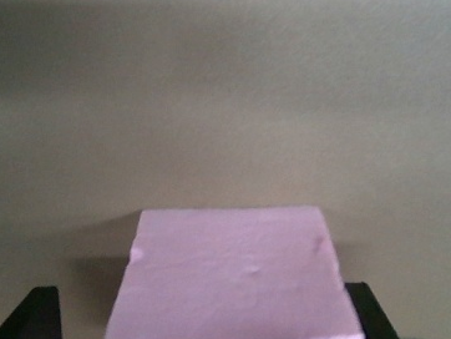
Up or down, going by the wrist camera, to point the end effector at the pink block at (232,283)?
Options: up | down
up
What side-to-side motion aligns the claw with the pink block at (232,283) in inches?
Right by 0.4 in.
